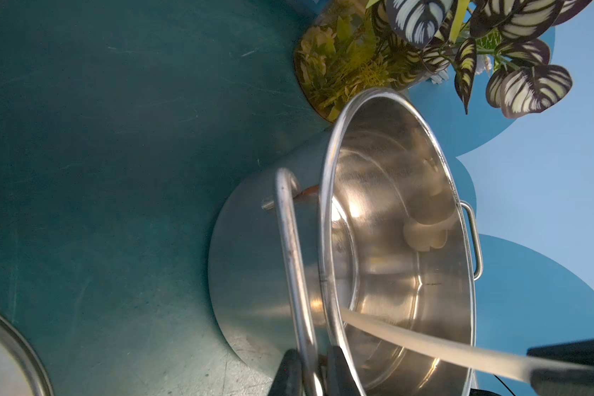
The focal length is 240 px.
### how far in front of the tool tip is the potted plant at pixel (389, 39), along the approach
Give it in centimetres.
It's 27.7 centimetres.

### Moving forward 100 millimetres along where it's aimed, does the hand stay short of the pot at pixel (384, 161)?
Yep

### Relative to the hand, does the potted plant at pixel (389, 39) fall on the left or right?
Looks like right.

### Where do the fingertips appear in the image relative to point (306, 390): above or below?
The fingertips appear above point (306, 390) in the image.

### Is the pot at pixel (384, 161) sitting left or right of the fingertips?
Right, judging by the image.

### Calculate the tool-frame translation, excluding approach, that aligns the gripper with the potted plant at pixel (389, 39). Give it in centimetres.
Shift 8.7 centimetres right and 12.9 centimetres up.

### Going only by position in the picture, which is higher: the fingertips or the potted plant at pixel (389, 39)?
The potted plant at pixel (389, 39) is higher in the picture.

